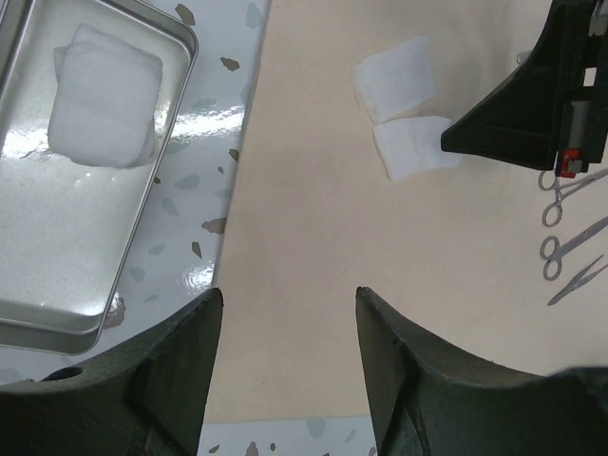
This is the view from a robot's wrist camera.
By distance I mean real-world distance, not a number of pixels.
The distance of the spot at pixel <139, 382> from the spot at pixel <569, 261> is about 48.3cm.
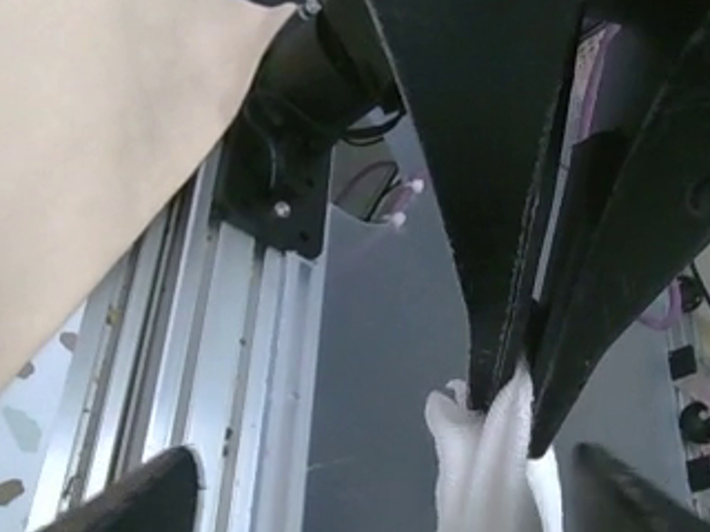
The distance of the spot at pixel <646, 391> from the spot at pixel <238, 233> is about 42.7cm.
